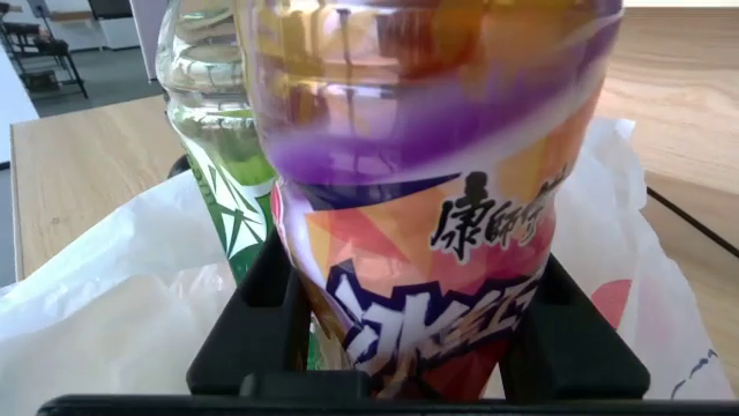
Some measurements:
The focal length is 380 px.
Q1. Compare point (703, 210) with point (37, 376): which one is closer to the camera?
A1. point (37, 376)

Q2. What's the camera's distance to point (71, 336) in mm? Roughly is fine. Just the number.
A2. 160

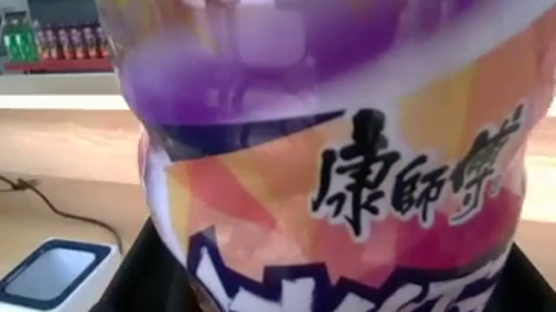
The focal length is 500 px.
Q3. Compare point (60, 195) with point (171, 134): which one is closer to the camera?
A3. point (171, 134)

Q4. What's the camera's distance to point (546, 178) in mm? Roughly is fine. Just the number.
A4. 543

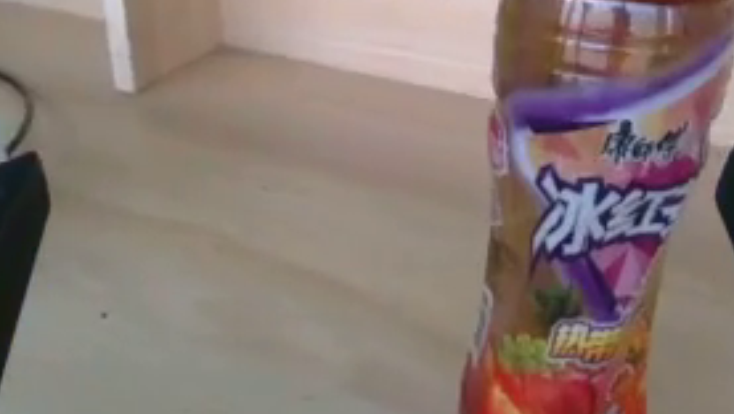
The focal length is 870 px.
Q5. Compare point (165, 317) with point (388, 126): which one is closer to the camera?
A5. point (165, 317)

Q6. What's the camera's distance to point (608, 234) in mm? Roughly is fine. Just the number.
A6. 249

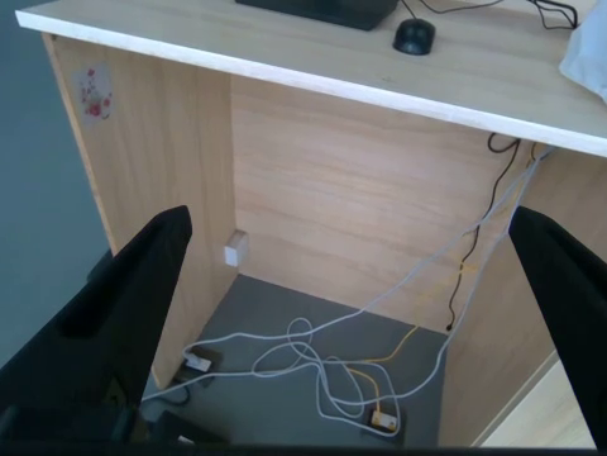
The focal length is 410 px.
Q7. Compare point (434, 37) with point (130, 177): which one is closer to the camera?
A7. point (434, 37)

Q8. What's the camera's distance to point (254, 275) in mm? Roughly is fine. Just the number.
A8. 1366

